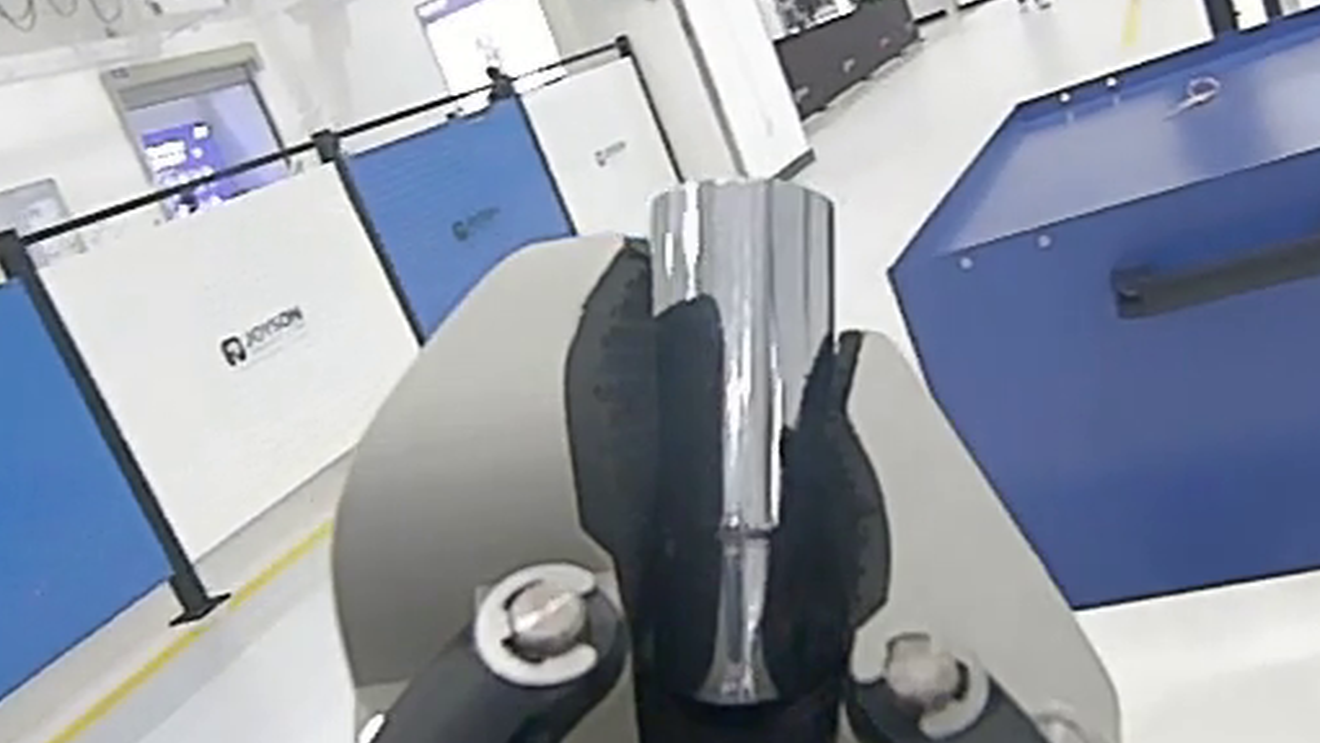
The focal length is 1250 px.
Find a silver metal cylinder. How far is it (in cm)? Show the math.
Position in the image: (746, 247)
Edge pixels: (741, 179), (741, 705)
Size in the image = 705 − 179 = 526 px
Actual size ≈ 5.1 cm
Distance = focal length × actual size / size in the image = 1250 × 5.1 / 526 = 12.1 cm
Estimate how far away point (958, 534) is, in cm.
10.5
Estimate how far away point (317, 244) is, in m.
4.391
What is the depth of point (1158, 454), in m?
0.761
